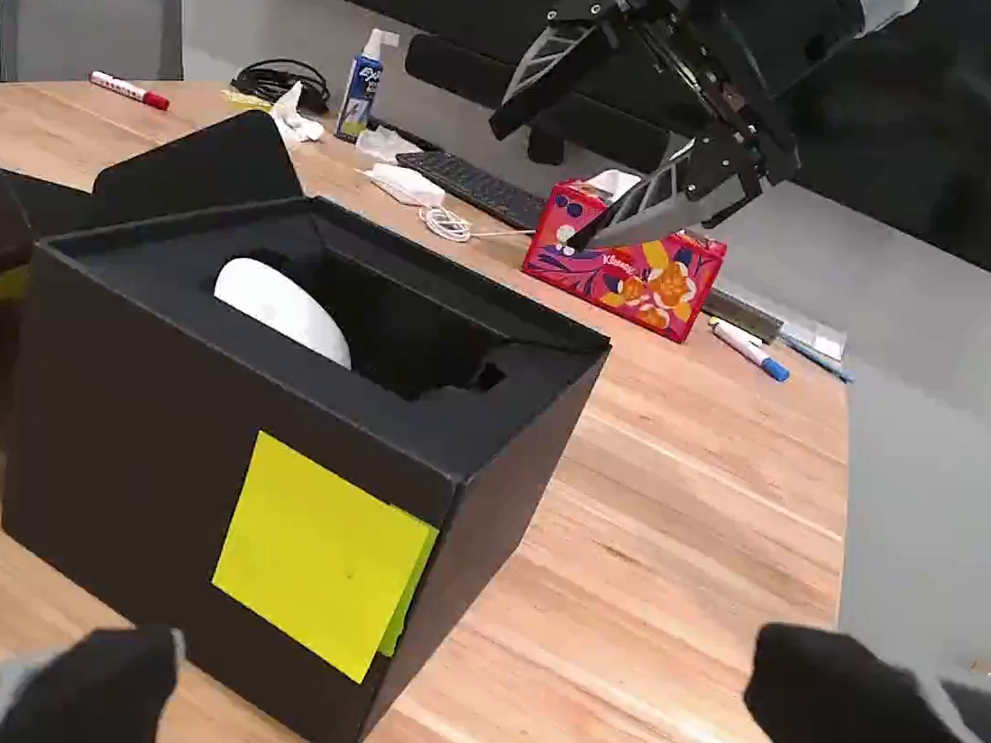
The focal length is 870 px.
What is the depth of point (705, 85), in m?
0.397
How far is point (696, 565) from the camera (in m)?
0.629
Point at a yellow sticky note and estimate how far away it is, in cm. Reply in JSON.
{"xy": [320, 575], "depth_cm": 35.5}
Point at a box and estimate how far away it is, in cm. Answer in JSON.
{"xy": [186, 471], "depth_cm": 36.5}
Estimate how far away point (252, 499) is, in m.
0.352
